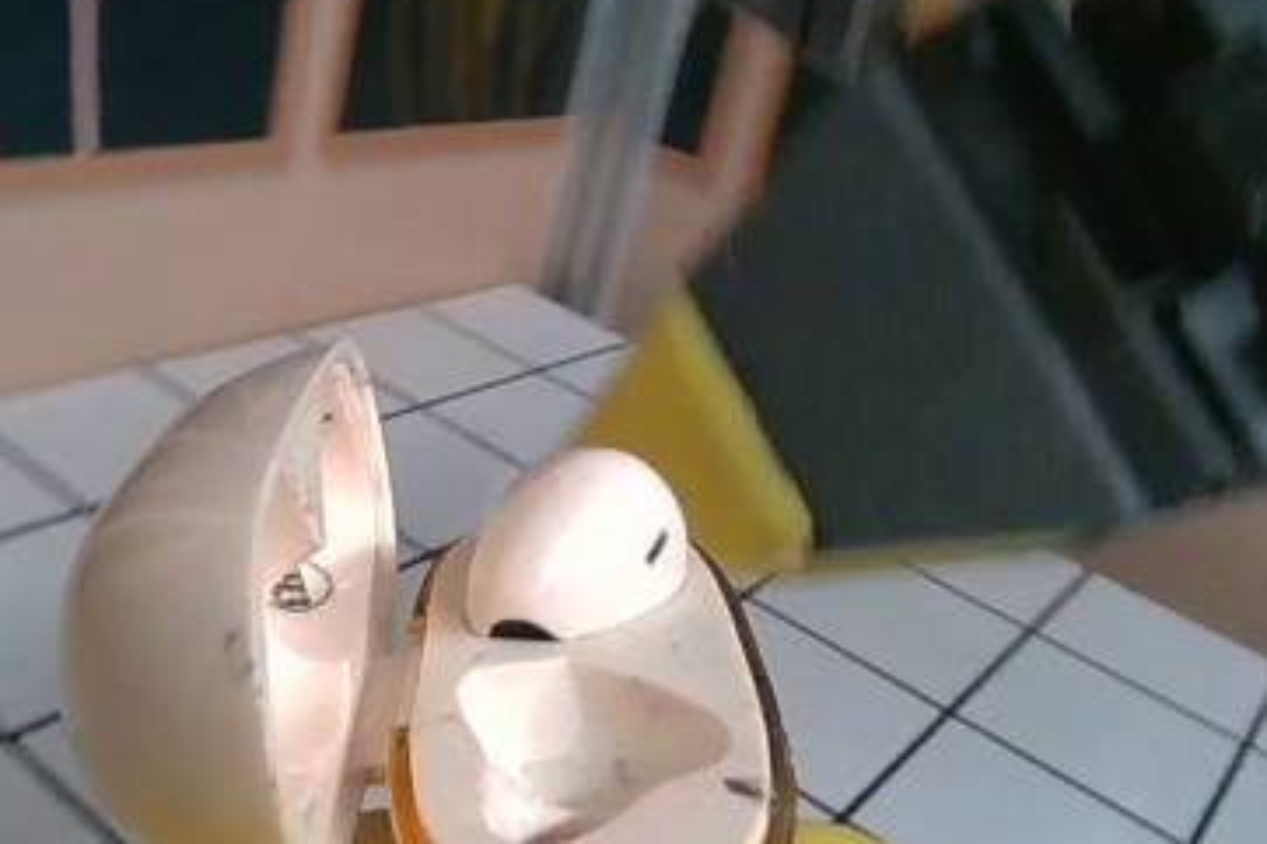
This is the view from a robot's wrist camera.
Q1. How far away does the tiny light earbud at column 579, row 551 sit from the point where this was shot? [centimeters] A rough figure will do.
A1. Maybe 9 cm.

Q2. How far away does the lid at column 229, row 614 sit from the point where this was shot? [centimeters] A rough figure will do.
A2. Maybe 7 cm.

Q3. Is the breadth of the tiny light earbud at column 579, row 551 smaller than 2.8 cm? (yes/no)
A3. yes

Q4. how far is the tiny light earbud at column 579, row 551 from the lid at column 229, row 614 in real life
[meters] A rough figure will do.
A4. Roughly 0.03 m.

